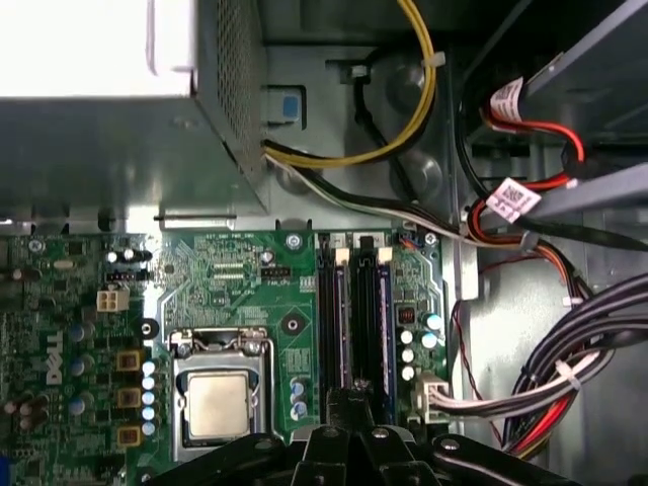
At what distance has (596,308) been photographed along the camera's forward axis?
6.21 inches

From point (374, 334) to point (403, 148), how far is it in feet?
0.300

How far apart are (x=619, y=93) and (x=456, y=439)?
0.500 ft

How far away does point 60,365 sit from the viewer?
203 mm

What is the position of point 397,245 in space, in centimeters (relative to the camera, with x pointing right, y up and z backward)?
(4.0, 0.2, -21.4)

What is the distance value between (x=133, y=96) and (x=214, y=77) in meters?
0.022

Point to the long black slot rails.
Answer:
(343, 314)

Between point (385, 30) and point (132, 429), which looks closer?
point (132, 429)

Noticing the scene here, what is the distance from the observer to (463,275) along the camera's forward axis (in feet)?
0.723

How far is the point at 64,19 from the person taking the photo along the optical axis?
7.1 centimetres

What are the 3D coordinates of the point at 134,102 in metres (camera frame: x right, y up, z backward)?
(-0.035, 0.027, -0.073)

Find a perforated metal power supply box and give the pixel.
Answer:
(122, 132)

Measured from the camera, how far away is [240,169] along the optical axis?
0.126 meters

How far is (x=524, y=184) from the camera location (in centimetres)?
16.7

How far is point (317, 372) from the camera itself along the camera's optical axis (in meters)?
0.208

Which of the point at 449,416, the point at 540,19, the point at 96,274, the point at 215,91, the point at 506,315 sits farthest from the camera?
the point at 506,315

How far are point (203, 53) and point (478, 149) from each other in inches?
7.34

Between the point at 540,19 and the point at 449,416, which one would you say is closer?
the point at 540,19

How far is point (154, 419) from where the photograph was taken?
20.0 centimetres

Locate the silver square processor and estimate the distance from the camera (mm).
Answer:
(219,406), 199 mm
